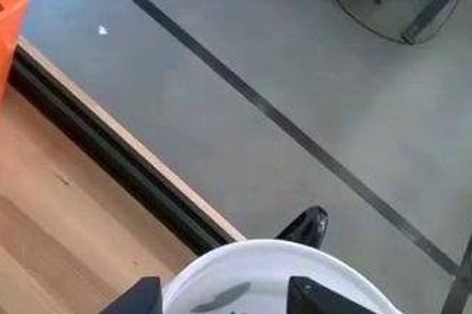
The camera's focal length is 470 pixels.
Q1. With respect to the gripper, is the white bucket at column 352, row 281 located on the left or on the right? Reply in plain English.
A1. Right, I think.

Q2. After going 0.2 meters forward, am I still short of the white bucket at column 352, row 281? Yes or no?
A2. no

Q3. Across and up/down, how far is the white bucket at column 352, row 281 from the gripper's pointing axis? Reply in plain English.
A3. Shift 0.072 meters to the right and 0.059 meters down.

